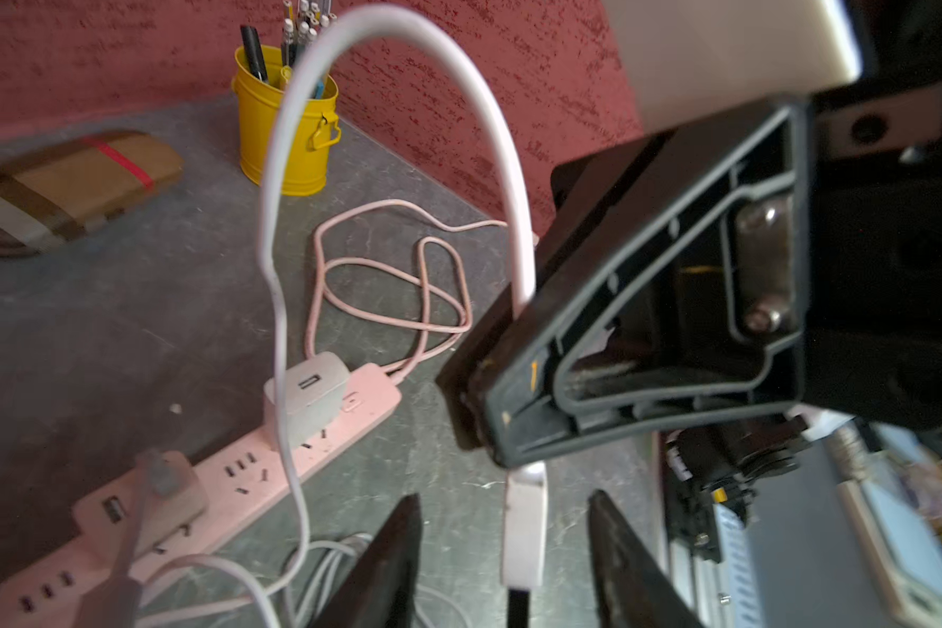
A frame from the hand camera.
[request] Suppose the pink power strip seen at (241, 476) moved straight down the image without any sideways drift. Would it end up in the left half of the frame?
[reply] yes
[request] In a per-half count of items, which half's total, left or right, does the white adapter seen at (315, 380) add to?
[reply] left
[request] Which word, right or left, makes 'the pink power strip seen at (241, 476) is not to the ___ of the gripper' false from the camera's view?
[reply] left
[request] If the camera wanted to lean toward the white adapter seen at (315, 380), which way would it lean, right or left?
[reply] left
